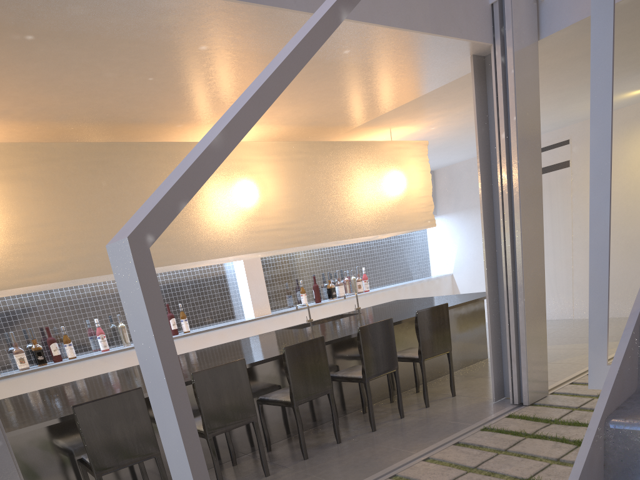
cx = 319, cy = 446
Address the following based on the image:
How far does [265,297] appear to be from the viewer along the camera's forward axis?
11.1 feet

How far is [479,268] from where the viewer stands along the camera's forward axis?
4.12 metres

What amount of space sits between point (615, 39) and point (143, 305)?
95.7 inches

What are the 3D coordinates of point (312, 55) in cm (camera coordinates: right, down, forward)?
(0, -20, 26)

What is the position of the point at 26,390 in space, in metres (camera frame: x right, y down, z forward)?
(-1.45, -0.28, 2.54)

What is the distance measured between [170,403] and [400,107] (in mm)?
2478

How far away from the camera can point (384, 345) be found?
6.61ft

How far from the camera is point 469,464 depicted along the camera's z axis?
1.58 metres

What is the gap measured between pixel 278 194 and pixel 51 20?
1166 mm

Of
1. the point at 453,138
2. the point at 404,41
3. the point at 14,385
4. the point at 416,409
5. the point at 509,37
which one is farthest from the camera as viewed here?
the point at 453,138

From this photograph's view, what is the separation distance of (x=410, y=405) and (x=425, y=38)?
1293 millimetres

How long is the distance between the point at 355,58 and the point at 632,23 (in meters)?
0.97

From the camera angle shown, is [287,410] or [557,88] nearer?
[287,410]

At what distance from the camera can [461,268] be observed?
4247mm

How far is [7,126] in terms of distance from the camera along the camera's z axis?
5.31 feet

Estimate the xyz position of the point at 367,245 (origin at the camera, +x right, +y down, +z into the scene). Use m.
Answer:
(0.37, -1.56, 3.99)

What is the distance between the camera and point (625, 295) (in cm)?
337

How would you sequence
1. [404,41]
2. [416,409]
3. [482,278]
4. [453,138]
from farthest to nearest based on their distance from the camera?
[482,278] → [453,138] → [416,409] → [404,41]

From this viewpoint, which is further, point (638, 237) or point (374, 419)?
point (638, 237)

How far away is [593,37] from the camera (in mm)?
540

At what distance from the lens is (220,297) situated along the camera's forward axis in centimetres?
331

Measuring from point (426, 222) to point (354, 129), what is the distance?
23.3 inches

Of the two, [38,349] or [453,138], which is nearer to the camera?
[38,349]
